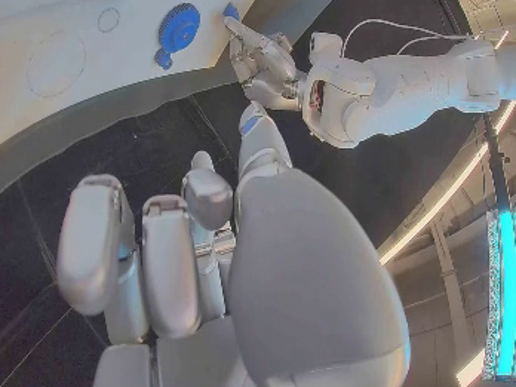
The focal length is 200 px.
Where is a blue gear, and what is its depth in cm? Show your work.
Pixel: (181, 24)
Endpoints: (168, 50), (191, 4)
Span in the image = sqrt((191 - 168)^2 + (50 - 4)^2) = 51 px
Actual span: about 5.7 cm
Depth = focal length * actual span / span in the image = 200 * 5.7 / 51 = 22.4 cm
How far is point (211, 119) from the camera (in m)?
0.976
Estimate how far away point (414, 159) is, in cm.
96.8
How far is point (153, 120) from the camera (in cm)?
80.9
